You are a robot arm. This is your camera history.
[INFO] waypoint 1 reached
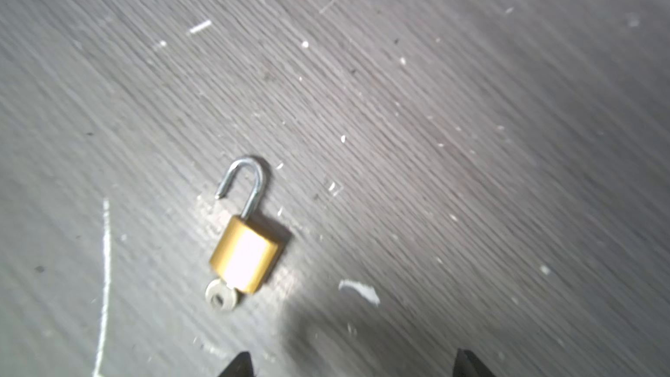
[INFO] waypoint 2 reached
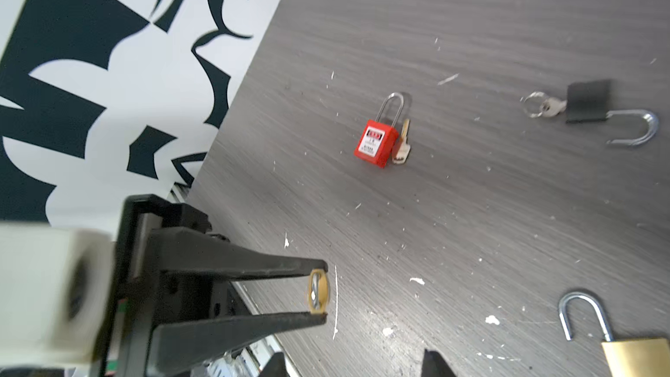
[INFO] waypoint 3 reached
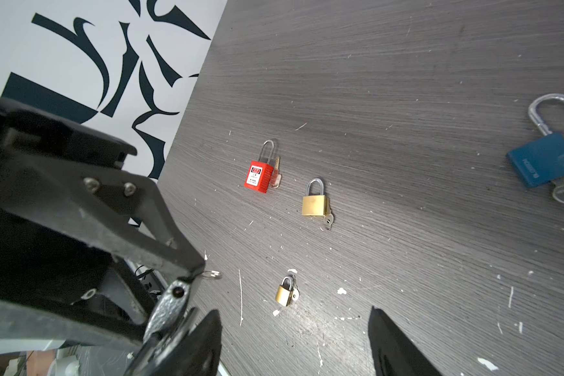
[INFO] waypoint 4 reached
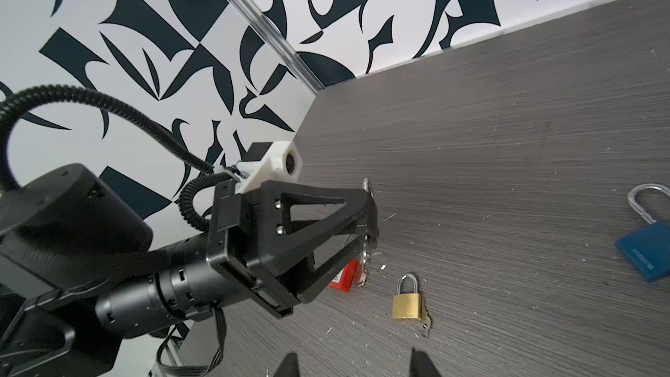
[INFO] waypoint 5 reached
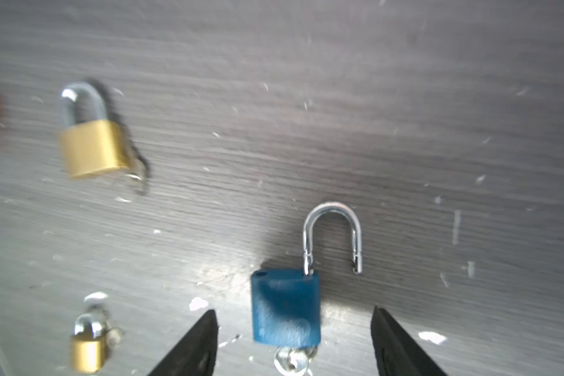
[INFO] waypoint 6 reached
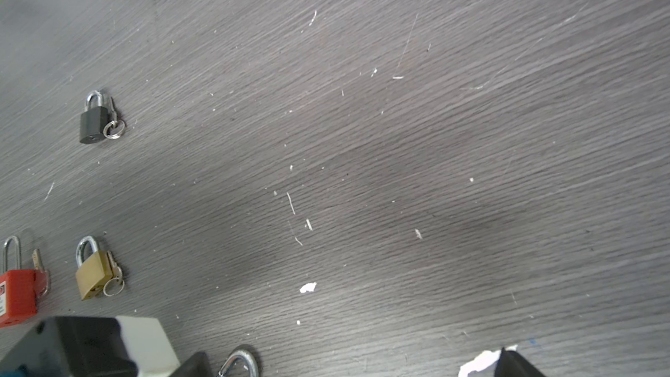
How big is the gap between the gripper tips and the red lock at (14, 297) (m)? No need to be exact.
0.39 m.
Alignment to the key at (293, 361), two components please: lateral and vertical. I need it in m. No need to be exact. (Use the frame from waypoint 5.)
You'd go 0.00 m left and 0.05 m down.
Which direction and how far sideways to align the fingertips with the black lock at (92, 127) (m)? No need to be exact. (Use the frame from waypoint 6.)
0.26 m left, approximately.
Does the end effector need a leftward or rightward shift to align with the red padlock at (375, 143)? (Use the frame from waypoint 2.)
Right, that's it.
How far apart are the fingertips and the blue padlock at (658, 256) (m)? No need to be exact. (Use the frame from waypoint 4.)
It measures 0.27 m.
